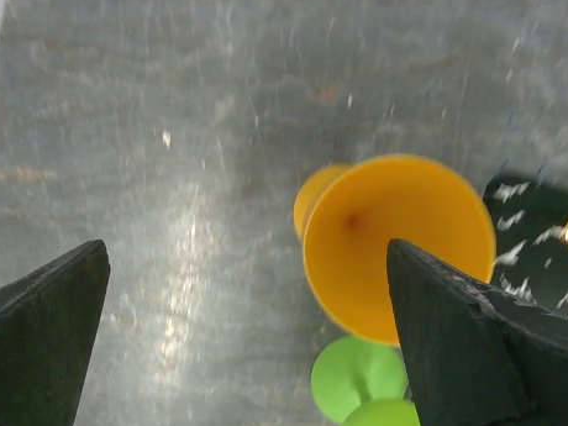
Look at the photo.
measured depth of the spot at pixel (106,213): 373 mm
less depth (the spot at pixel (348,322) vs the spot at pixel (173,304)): the spot at pixel (348,322)
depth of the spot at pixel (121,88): 363 mm
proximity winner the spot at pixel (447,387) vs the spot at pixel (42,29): the spot at pixel (447,387)
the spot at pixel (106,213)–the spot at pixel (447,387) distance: 320 mm
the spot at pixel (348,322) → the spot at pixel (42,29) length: 322 mm
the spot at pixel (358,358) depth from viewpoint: 387 mm
